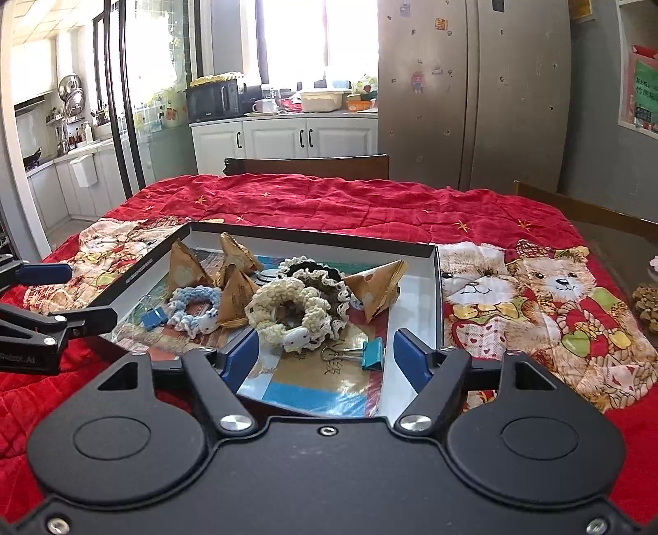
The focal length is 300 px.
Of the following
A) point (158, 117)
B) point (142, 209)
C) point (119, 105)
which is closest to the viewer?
point (142, 209)

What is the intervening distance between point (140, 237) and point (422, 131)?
1200mm

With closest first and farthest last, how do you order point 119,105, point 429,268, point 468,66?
point 429,268 < point 468,66 < point 119,105

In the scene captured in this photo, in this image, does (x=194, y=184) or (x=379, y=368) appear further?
(x=194, y=184)

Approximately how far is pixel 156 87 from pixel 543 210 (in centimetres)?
231.0

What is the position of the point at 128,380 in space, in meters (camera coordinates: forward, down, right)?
(0.070, 0.035, -0.057)

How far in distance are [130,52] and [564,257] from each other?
2292 mm

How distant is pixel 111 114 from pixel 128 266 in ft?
5.518

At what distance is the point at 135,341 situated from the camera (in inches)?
9.61

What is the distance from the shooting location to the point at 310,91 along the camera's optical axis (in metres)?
1.729

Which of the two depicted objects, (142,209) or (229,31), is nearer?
(142,209)

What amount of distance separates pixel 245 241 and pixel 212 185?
302 mm

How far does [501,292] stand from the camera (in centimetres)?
29.9

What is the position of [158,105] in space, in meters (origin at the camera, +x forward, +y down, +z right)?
(1.755, -1.099, -1.200)

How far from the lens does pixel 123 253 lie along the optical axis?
1.319 feet

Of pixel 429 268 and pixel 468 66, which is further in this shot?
pixel 468 66

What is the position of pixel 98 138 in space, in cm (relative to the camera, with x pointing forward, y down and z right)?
(263.2, -139.6, -265.7)

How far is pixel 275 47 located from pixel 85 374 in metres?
2.438

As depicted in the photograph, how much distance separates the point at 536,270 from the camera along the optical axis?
32.1 cm

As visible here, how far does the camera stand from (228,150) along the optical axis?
1.945 m

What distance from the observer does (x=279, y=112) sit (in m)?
1.784

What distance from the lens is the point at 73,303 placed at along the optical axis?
304 millimetres

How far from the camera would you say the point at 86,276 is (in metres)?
0.353
